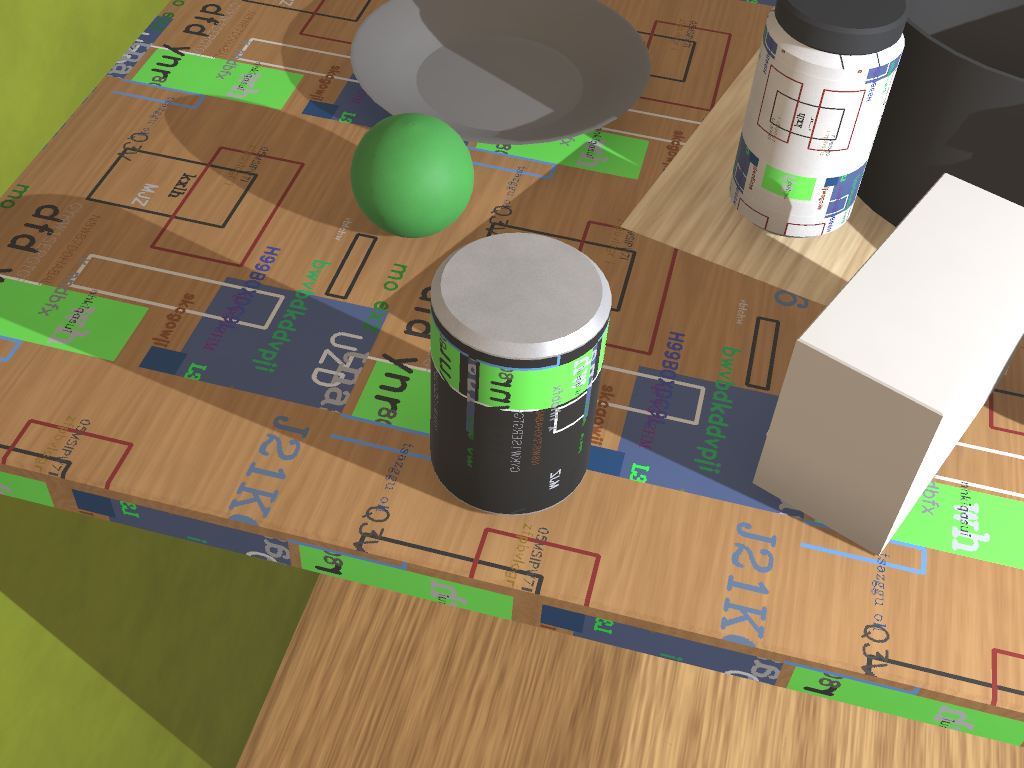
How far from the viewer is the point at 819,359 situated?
0.51m

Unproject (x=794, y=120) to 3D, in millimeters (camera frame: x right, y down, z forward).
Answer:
(146, -137, 645)

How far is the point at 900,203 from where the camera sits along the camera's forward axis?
2.311 ft

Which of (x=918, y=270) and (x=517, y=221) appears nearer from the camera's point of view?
(x=918, y=270)

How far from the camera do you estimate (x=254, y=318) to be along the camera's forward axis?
2.101ft

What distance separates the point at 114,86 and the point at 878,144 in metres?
0.46

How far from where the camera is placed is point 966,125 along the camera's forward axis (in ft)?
2.12

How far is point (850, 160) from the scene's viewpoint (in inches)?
26.09

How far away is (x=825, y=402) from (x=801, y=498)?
6.3 cm

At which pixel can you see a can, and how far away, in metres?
[515,370], 0.489 metres

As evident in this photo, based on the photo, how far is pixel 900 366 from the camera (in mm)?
503

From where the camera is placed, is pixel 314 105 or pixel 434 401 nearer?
pixel 434 401

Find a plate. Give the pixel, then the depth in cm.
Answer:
(502, 65), 80.1 cm

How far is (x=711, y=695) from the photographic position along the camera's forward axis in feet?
4.85

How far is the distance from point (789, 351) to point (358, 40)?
0.34 meters

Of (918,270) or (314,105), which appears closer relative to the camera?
(918,270)

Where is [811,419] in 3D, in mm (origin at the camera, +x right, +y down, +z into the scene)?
(128, 15, 533)

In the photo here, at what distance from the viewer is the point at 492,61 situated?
804mm

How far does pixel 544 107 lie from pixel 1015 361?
31.6cm
